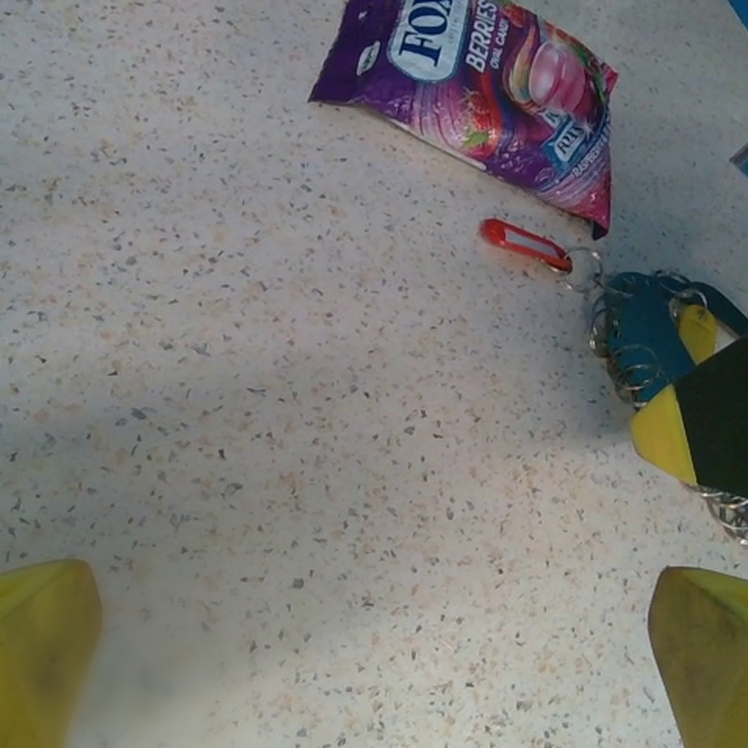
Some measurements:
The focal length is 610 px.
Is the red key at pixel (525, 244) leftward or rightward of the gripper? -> right
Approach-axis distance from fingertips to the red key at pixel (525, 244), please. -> 22.7 centimetres
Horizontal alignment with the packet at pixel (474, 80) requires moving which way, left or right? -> right
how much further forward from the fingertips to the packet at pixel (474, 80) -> 26.2 centimetres
